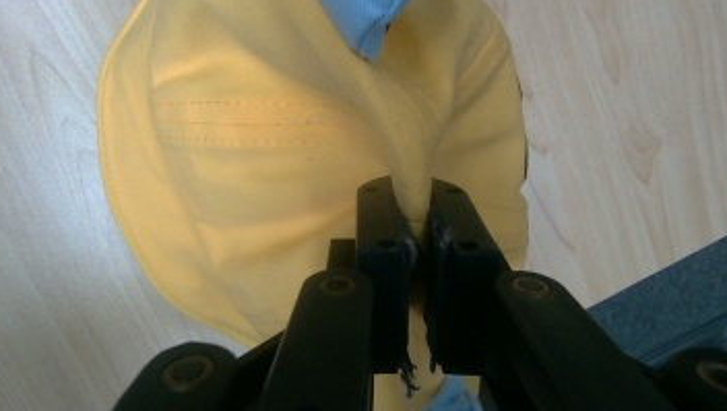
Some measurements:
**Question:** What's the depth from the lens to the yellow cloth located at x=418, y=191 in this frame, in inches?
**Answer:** 3.9 inches

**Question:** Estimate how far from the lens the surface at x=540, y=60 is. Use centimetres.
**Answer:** 25.1 centimetres

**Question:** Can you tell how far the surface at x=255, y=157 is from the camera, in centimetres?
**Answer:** 13.0 centimetres

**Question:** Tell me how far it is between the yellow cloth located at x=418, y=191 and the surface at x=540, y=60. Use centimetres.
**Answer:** 19.2 centimetres

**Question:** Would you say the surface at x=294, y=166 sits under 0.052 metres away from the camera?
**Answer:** no

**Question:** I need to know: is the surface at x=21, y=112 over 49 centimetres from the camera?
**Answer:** no

